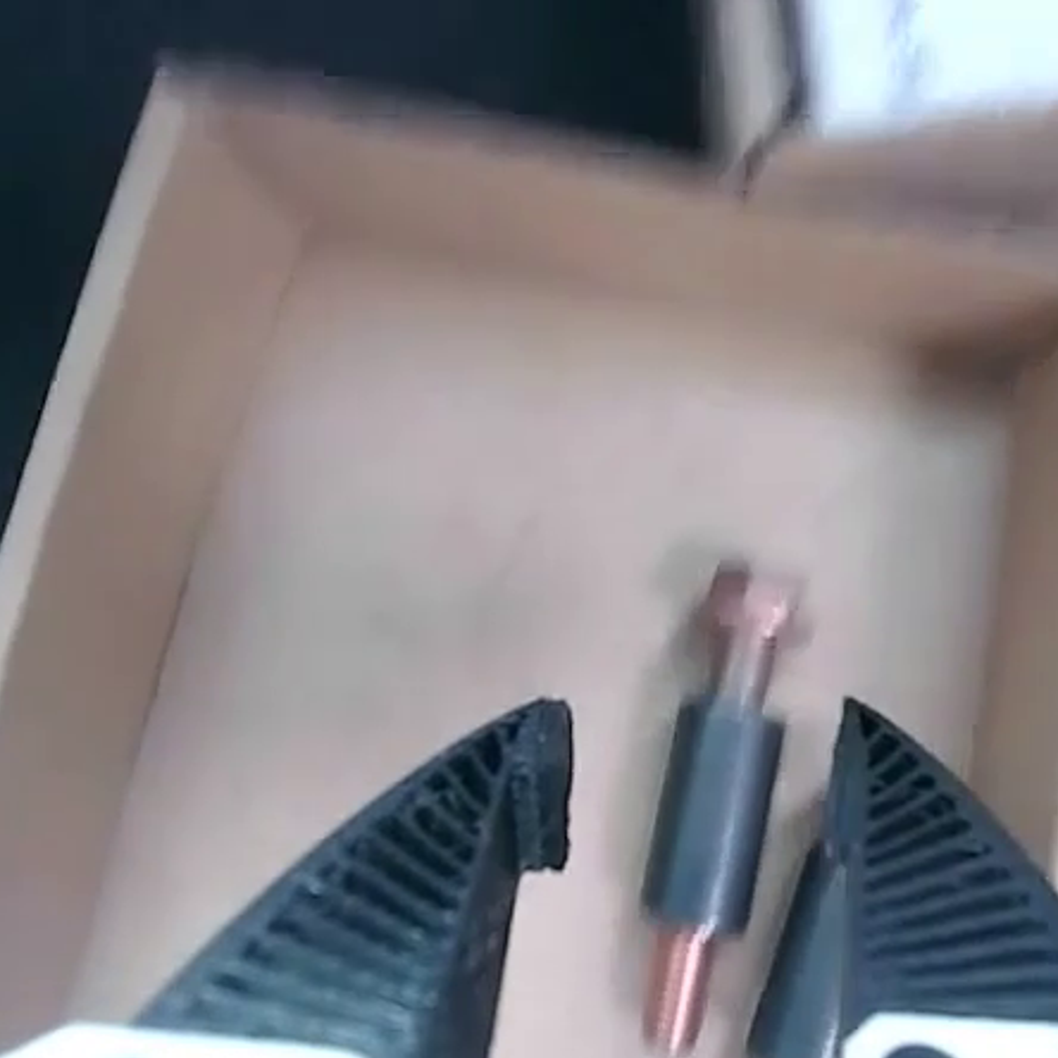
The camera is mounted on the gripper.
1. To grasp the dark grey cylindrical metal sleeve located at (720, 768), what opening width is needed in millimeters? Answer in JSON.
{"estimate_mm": 17}
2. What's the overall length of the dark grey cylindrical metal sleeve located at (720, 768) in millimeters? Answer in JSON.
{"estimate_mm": 35}
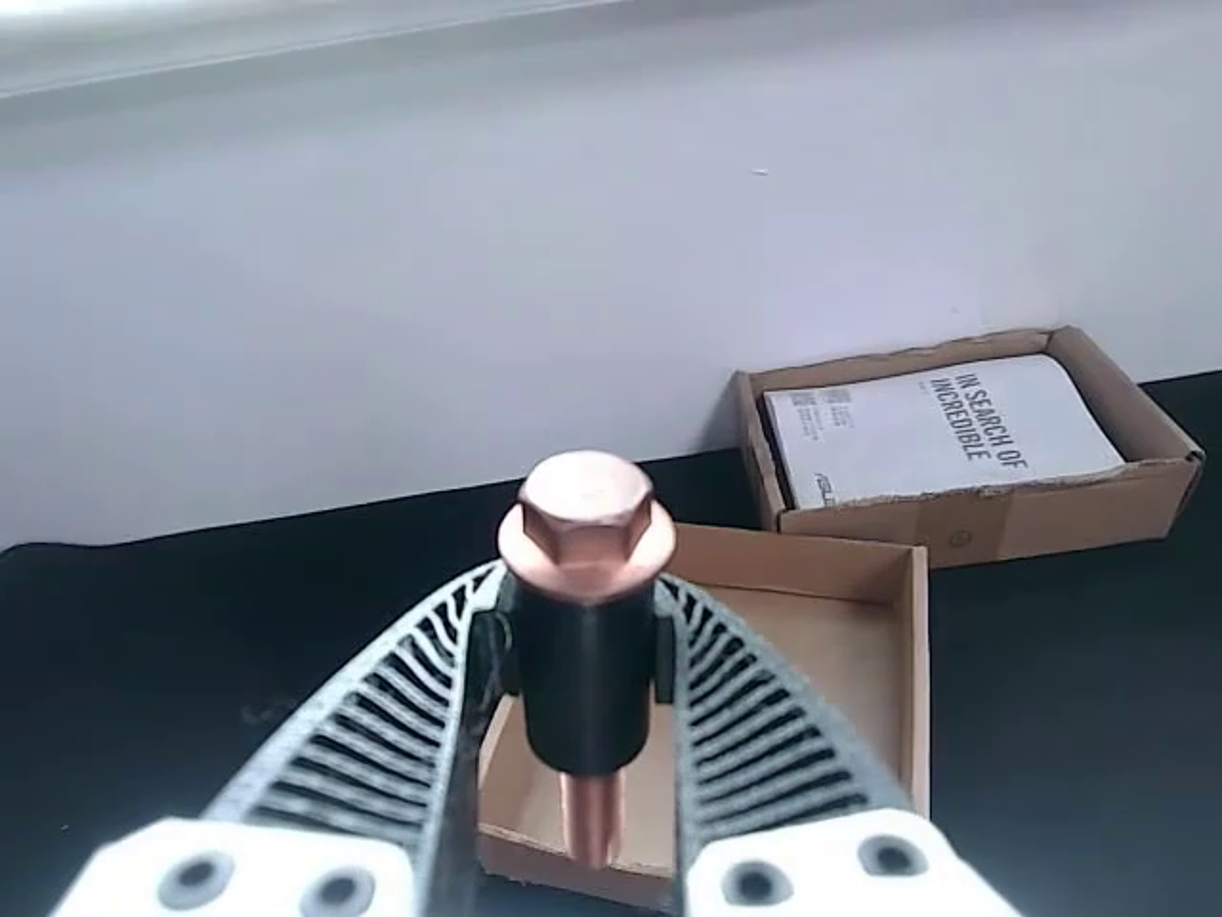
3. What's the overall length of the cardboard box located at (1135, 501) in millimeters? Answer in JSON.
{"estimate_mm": 185}
